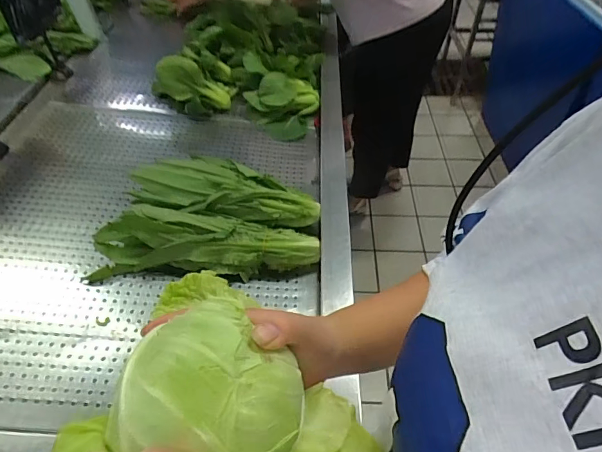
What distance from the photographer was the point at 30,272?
0.624 meters

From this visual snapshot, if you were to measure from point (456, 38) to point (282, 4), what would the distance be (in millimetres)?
1011

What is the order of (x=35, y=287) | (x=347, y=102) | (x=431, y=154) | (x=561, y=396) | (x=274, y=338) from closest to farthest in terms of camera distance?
(x=561, y=396), (x=274, y=338), (x=35, y=287), (x=347, y=102), (x=431, y=154)

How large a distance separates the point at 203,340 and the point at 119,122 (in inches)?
27.93

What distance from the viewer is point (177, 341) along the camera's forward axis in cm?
24.1

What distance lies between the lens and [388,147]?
5.356 feet

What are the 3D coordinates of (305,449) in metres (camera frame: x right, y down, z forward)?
(0.003, 0.149, 0.277)

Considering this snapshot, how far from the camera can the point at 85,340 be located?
571 millimetres

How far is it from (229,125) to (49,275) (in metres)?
0.437

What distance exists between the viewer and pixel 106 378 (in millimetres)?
547

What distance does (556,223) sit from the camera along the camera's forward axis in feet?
0.691

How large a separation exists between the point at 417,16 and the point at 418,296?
2.625ft

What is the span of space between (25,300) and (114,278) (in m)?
0.121

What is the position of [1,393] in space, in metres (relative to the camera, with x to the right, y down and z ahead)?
(-0.374, 0.209, 0.518)

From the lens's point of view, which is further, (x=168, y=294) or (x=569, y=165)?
(x=168, y=294)

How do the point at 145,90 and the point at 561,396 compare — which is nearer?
the point at 561,396

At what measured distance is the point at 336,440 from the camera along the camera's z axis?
0.284m

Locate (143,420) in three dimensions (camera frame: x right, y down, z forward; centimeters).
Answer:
(-8.4, 10.3, 22.0)

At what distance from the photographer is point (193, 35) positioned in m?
0.897

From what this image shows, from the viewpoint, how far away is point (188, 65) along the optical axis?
32.08 inches

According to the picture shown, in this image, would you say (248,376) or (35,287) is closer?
(248,376)

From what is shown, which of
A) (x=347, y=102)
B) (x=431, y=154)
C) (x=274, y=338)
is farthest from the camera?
(x=431, y=154)

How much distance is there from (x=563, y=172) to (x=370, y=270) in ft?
3.926
